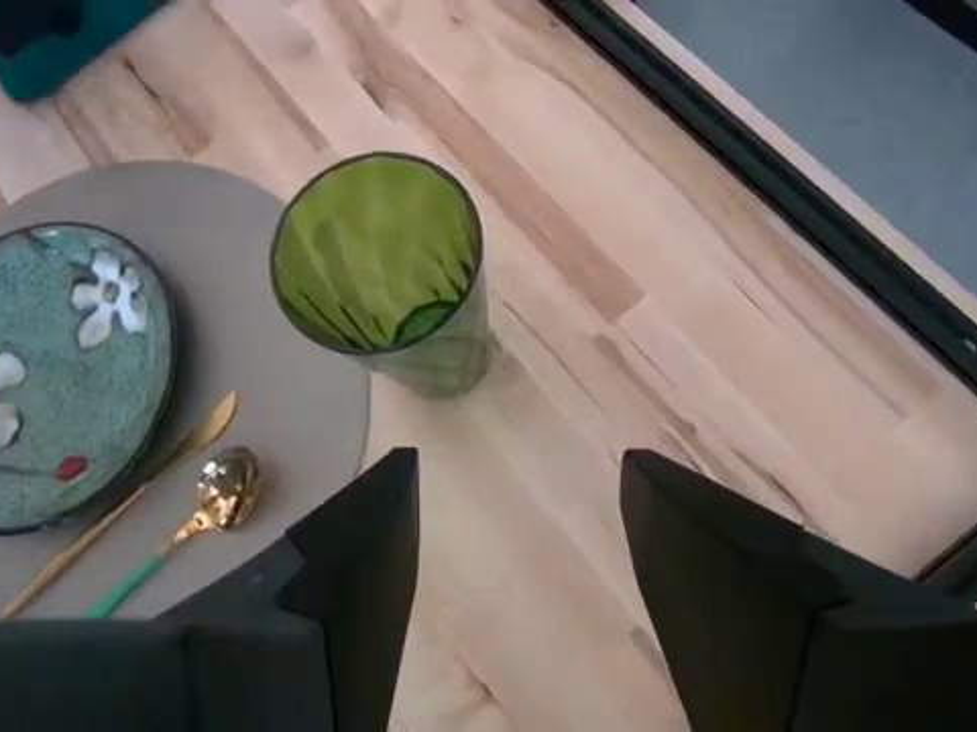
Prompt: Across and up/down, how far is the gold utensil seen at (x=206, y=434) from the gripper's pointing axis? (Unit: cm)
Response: It's 18 centimetres left and 14 centimetres down.

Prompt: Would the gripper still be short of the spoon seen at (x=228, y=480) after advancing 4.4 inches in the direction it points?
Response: Yes

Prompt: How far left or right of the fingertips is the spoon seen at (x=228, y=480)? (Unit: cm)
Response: About 16 centimetres left, I think.

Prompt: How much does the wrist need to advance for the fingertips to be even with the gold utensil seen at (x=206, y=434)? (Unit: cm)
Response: 29 centimetres ahead.

